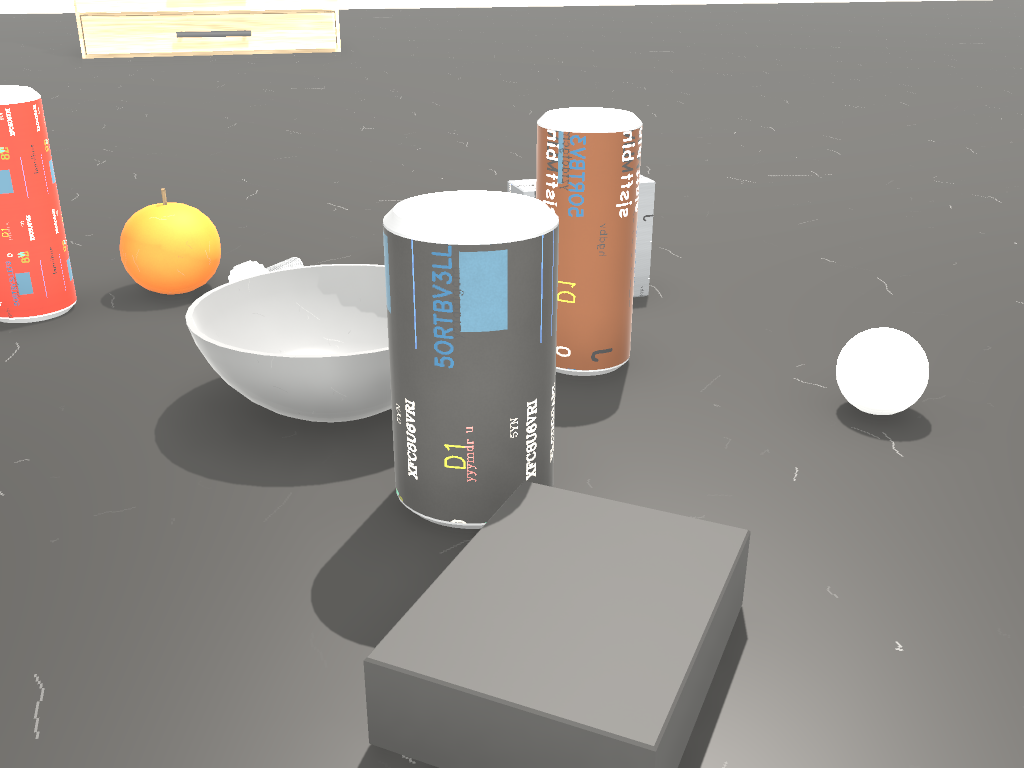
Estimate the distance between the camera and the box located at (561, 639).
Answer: 28.8 cm.
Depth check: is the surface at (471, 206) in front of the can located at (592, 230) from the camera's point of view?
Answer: Yes.
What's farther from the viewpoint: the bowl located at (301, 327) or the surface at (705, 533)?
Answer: The bowl located at (301, 327).
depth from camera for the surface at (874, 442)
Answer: 47.1 cm.
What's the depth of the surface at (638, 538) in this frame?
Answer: 33.7 cm.
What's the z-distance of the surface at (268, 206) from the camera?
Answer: 88.6 cm.
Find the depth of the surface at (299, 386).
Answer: 44.6 cm.
